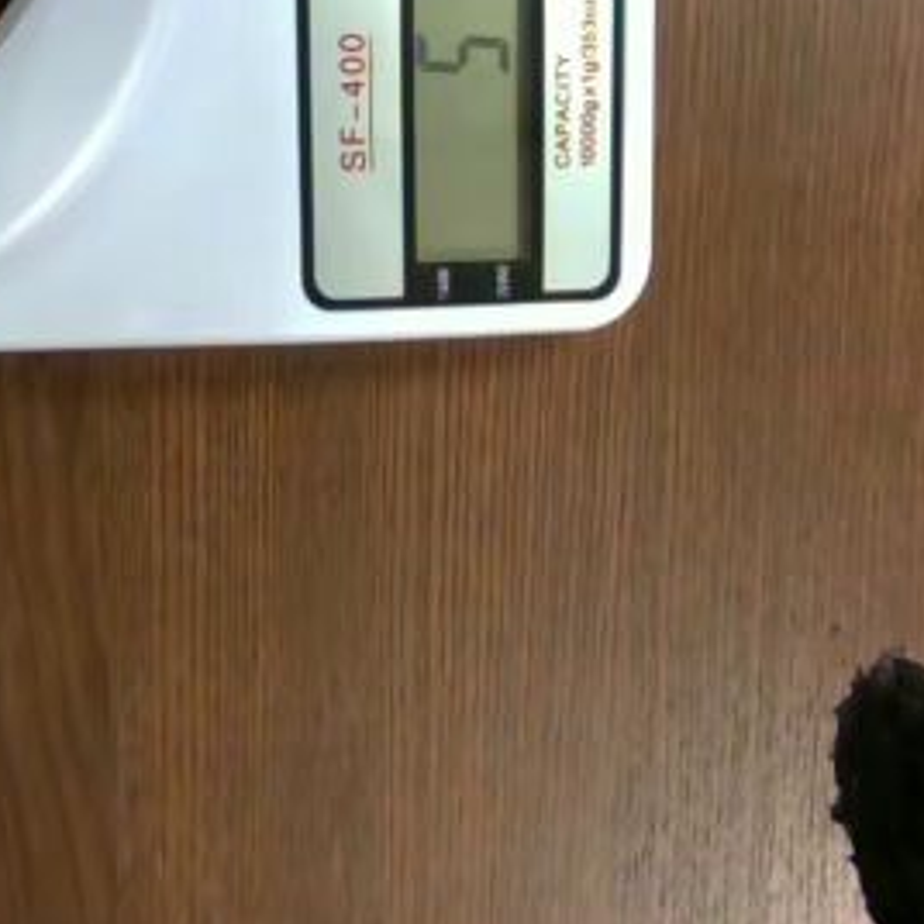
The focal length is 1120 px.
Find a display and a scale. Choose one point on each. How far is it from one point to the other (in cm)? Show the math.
Display: at (470, 212), depth ≈ 19.2 cm
Scale: at (287, 139), depth ≈ 18.5 cm
Offset across the image ≈ 3.3 cm
Depth offset = 19.2 − 18.5 = 0.7 cm
Total distance = √(offset across the image² + depth offset²) = √(3.3² + 0.7²) = 3.4 cm
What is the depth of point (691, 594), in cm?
22.2
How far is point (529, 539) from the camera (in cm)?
21.9
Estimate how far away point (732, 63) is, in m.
0.210
